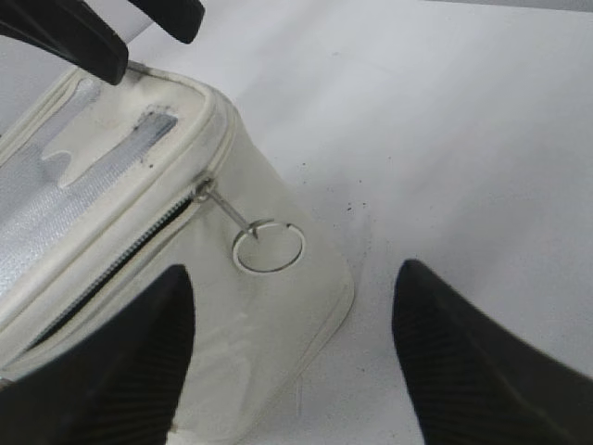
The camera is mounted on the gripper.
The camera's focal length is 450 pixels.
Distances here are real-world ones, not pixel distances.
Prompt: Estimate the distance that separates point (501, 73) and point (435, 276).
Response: 27.3 cm.

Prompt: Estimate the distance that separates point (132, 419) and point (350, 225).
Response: 24.1 cm.

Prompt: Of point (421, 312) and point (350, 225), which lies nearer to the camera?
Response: Point (421, 312).

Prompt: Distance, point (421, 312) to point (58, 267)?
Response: 12.4 cm.

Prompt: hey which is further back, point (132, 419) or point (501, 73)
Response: Point (501, 73).

